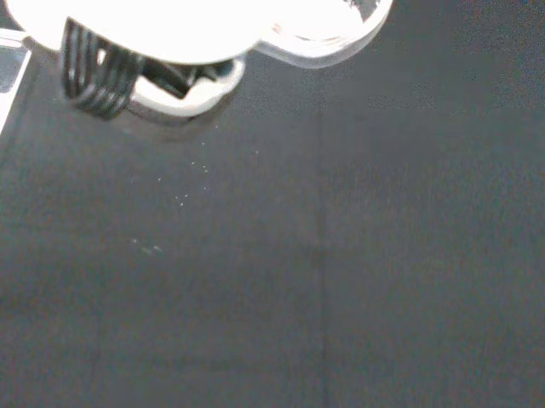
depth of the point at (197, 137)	34.9 cm.
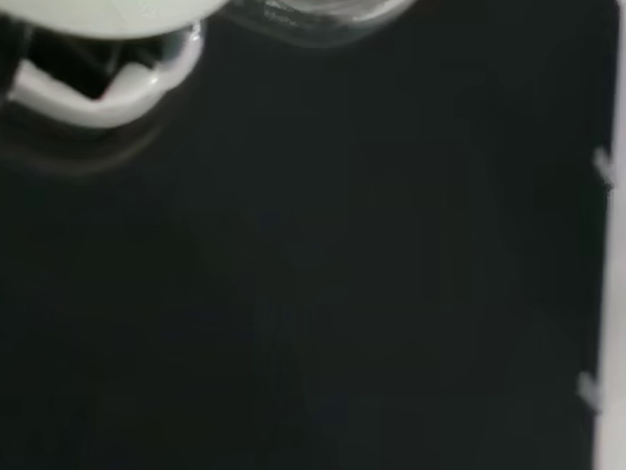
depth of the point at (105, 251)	38.0 cm.
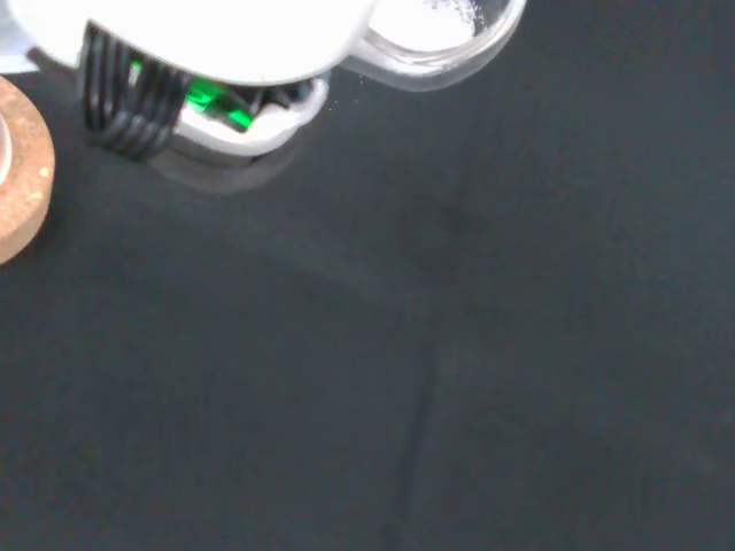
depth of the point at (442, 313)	36.3 cm.
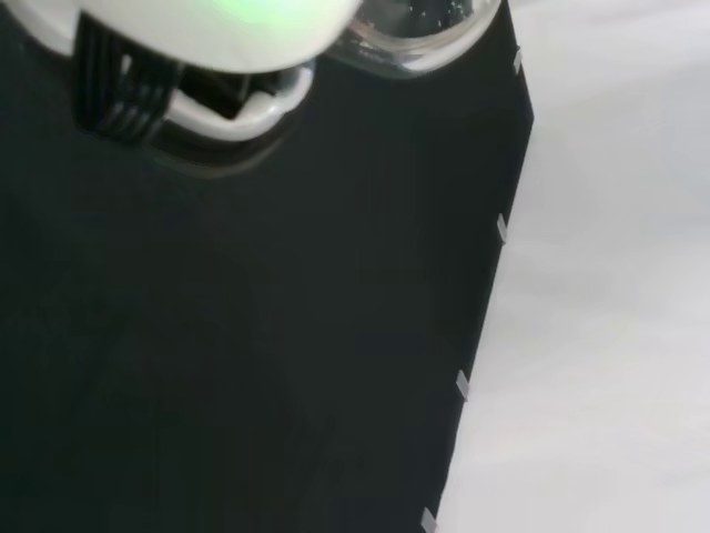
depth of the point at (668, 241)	81.8 cm.
